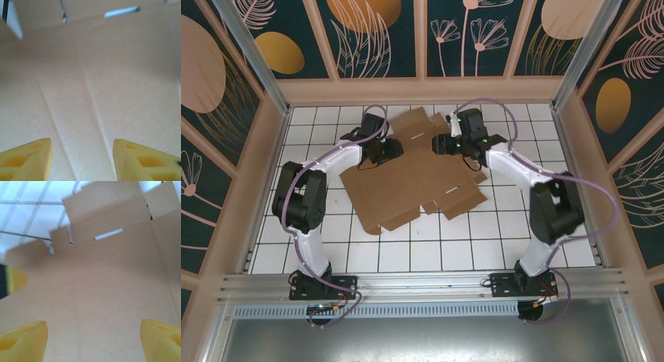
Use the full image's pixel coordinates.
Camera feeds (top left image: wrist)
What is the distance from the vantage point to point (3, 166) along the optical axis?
2.35 inches

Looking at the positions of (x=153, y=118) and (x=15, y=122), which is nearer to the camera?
(x=15, y=122)

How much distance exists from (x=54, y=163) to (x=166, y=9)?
276 mm

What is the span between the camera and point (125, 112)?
211 millimetres

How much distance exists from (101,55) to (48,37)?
6.7cm

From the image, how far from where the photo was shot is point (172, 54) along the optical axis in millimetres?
260

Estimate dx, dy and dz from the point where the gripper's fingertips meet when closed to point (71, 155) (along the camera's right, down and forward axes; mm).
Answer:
(-17, 40, 78)

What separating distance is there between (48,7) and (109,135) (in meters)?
0.17

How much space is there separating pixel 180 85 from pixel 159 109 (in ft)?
0.23

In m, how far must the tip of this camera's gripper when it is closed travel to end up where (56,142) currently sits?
0.08

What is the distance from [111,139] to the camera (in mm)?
201

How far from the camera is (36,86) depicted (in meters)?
0.15

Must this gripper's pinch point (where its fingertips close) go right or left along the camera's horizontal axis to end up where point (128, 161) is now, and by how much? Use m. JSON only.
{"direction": "right", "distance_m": 0.022}

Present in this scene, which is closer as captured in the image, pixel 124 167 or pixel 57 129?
pixel 124 167

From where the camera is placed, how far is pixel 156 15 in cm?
23.2

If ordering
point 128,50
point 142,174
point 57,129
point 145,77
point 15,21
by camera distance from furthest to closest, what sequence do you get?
point 145,77 → point 128,50 → point 57,129 → point 15,21 → point 142,174

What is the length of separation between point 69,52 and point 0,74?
0.07 m

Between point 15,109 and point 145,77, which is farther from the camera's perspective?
point 145,77

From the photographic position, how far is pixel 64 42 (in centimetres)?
15.8

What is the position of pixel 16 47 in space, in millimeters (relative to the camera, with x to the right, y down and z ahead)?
(-69, -40, 134)

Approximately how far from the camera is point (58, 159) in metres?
0.16

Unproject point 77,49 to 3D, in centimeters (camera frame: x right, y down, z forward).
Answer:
(-1.5, -4.6, 16.7)

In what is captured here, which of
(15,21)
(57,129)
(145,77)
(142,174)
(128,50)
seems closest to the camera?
(142,174)

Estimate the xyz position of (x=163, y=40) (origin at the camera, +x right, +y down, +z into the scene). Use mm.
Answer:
(116, -79, 245)

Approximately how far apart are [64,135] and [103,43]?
0.12 meters

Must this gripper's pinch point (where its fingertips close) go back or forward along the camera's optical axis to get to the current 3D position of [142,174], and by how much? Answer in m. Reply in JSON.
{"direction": "back", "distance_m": 0.037}

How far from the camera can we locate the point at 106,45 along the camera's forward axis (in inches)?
7.36
